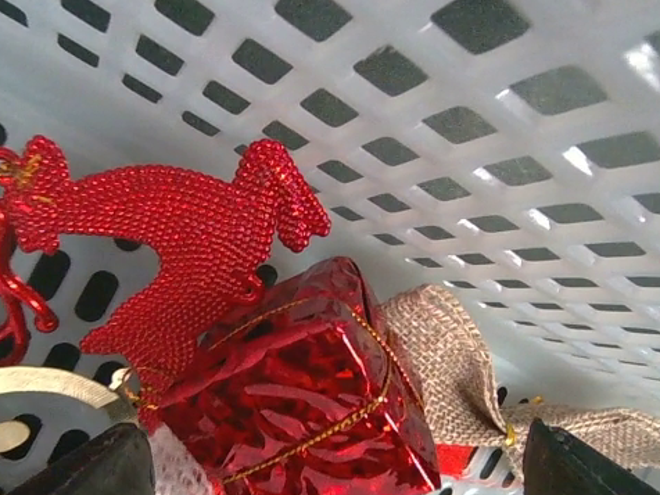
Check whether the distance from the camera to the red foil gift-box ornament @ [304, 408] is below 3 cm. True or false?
false

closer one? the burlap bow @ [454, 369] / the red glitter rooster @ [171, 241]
It looks like the red glitter rooster is nearer.

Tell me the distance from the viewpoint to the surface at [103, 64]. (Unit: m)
Around 0.083 m.

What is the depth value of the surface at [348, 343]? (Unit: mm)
Roughly 77 mm.

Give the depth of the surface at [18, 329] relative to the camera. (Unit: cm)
It's about 9.5 cm away.

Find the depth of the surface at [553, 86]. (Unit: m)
That's 0.048 m.

